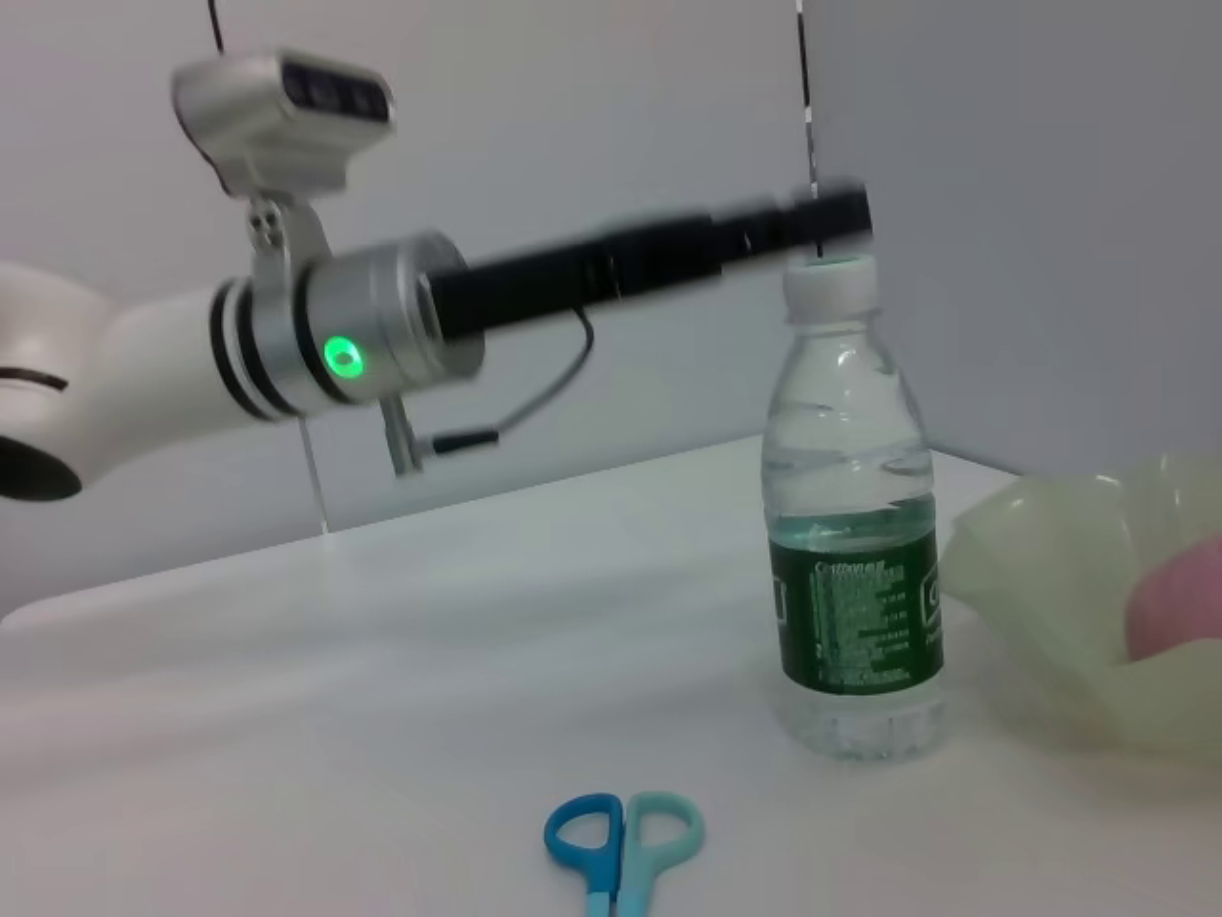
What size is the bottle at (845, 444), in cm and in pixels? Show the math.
Physical span ~ 17.8 cm
Endpoints: (834, 260), (864, 757)
Apparent span = sqrt((864 - 834)**2 + (757 - 260)**2) = 498 px
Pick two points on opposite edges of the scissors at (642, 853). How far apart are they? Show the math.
Physical span ~ 4.8 cm
Endpoints: (550, 853), (695, 853)
Apparent span = 695 - 550 = 145 px
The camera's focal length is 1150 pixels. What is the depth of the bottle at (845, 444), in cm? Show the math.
Depth = focal length * physical span / apparent span = 1150 * 17.8 / 498 = 41.1 cm
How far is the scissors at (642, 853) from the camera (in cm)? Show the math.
Depth = focal length * physical span / apparent span = 1150 * 4.8 / 145 = 38.1 cm
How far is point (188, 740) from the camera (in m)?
0.52
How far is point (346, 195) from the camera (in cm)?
77.5
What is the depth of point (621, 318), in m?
0.86
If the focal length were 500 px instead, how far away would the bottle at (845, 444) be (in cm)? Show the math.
Depth = focal length * physical span / apparent span = 500 * 17.8 / 498 = 17.9 cm
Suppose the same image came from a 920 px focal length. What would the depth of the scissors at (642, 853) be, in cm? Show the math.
Depth = focal length * physical span / apparent span = 920 * 4.8 / 145 = 30.5 cm
